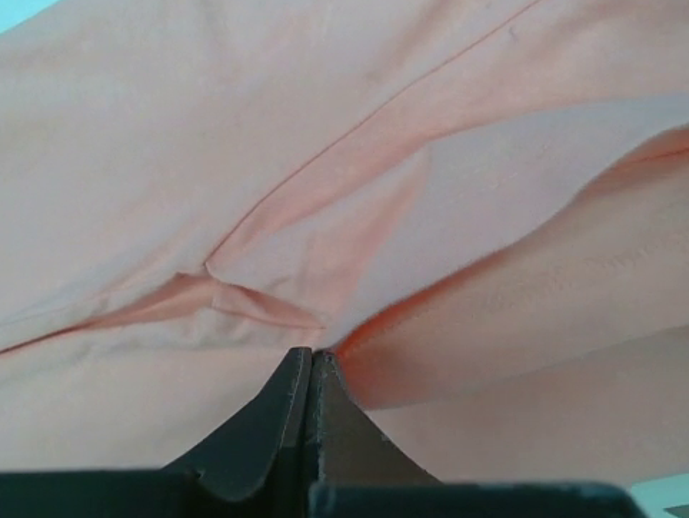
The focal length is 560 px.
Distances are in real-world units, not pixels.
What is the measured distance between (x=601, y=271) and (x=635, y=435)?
0.198 ft

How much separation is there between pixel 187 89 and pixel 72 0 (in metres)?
0.06

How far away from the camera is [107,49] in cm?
20.3

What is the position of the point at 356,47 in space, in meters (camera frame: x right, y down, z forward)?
(0.004, -0.071, 0.188)

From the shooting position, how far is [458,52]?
18.3cm

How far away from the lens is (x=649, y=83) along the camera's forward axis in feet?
0.61

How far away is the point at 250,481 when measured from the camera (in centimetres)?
6.8

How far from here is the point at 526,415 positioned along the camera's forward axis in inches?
7.45

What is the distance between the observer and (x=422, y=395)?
181 millimetres

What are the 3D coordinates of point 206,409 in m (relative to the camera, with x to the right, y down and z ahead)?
(-0.051, 0.056, 0.206)

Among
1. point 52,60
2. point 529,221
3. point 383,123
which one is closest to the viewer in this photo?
point 529,221

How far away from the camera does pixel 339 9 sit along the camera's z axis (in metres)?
0.19

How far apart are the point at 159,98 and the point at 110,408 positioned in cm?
11.8

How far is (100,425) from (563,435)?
170 millimetres

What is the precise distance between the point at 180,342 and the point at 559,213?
133mm

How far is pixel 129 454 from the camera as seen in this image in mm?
211

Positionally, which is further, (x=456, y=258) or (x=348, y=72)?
(x=348, y=72)

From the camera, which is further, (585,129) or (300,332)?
(300,332)

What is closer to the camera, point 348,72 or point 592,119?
point 592,119

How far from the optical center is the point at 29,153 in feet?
0.69

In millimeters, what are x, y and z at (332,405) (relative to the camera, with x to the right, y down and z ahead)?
(-2, 27, 102)

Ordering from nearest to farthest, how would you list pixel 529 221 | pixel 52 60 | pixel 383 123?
pixel 529 221 → pixel 383 123 → pixel 52 60
